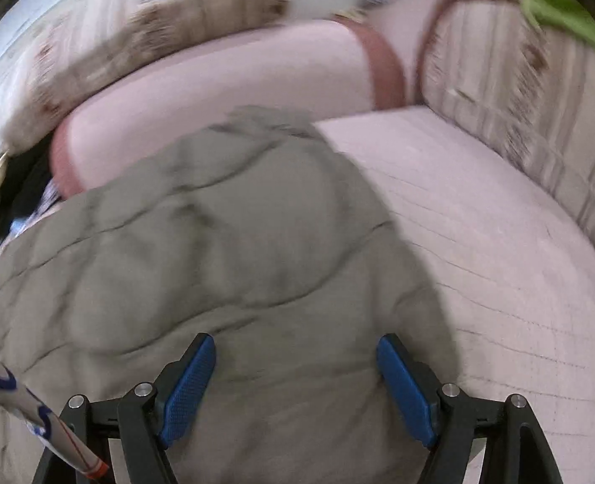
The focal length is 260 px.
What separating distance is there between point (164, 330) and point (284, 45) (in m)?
0.483

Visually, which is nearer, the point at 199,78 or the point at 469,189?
the point at 469,189

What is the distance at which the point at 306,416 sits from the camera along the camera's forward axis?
9.1 centimetres

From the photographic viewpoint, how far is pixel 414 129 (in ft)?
1.351

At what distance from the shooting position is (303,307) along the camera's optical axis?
0.414ft

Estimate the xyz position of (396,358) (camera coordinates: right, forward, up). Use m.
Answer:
(0.038, 0.087, -0.044)

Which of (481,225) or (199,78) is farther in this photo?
(199,78)

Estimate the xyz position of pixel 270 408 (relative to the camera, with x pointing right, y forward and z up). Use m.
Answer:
(-0.012, 0.094, -0.071)

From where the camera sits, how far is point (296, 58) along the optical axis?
1.250 feet

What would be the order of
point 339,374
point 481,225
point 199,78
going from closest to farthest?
point 339,374 → point 481,225 → point 199,78

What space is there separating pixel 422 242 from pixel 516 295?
12.8 centimetres

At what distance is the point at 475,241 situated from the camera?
24.7 centimetres

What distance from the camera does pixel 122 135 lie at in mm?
363

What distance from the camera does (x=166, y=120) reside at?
376 millimetres

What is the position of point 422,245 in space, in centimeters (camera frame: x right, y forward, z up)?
(13.2, 25.1, -0.2)

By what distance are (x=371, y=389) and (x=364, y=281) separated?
0.055 m

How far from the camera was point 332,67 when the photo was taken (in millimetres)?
399

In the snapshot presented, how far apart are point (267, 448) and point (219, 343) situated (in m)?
0.056

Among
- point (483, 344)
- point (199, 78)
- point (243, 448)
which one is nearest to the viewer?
point (243, 448)

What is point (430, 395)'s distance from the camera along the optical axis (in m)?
0.063

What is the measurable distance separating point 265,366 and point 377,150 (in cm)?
35.7

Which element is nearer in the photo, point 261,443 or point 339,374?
point 261,443

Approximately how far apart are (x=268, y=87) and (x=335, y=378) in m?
0.446
